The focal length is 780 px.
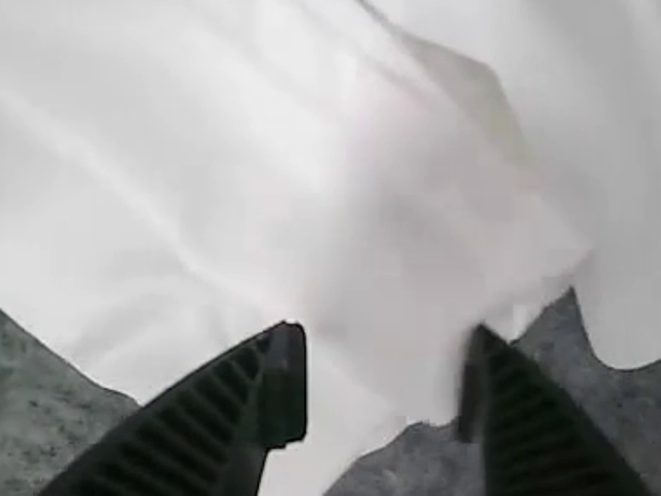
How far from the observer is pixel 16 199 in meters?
0.16

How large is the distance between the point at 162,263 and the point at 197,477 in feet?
0.22

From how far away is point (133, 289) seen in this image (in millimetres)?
162

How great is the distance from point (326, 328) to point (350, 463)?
0.140 feet

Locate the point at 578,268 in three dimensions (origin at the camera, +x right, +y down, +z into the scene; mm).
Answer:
(49, 4, 154)

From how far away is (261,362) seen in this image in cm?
12.3

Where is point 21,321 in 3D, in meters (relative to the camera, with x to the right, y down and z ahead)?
(-0.066, 0.015, 0.171)

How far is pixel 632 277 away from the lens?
0.16 metres

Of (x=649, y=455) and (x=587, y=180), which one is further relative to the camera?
(x=649, y=455)

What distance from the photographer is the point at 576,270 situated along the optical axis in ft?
0.51

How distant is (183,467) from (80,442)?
96 mm

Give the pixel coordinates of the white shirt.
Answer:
(313, 65)

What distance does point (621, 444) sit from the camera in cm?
18.2

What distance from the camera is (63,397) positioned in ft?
0.59

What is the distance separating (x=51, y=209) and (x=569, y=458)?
0.11 metres

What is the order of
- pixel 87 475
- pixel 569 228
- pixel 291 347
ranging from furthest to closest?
pixel 569 228 → pixel 291 347 → pixel 87 475

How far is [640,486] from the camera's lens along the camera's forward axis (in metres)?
0.09

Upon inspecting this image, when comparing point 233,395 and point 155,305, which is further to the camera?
point 155,305
